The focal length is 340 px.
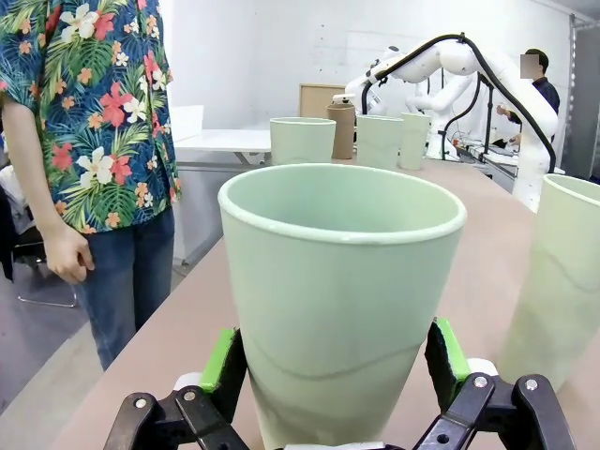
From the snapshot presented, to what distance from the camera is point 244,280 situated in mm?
87

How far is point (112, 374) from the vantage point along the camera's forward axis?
216mm

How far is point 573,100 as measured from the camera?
10.398ft

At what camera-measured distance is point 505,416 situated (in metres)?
0.077

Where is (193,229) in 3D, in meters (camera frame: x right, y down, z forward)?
(-0.757, -0.022, 2.269)

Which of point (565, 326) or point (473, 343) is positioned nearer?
point (565, 326)

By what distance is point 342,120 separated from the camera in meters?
0.973

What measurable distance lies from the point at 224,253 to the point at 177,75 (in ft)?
6.061

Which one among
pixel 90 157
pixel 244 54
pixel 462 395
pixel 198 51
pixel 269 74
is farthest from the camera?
pixel 269 74

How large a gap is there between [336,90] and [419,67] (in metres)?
1.379

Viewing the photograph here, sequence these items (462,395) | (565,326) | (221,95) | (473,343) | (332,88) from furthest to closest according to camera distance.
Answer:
1. (221,95)
2. (332,88)
3. (473,343)
4. (565,326)
5. (462,395)

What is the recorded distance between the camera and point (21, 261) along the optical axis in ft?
6.238

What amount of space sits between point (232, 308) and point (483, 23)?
4.239 meters

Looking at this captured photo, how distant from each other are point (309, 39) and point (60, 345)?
11.543 ft

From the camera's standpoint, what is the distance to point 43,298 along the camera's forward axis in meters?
1.615

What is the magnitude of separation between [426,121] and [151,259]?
820mm

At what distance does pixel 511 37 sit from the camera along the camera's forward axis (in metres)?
3.013

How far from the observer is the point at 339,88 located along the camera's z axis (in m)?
2.271

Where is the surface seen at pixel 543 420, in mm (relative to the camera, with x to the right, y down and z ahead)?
(62, 48, 61)

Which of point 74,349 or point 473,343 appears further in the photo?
point 74,349

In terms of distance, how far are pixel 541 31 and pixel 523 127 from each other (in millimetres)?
3694

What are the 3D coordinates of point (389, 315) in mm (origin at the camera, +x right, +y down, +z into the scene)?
(21, 20, 80)

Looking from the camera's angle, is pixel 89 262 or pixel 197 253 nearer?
pixel 89 262
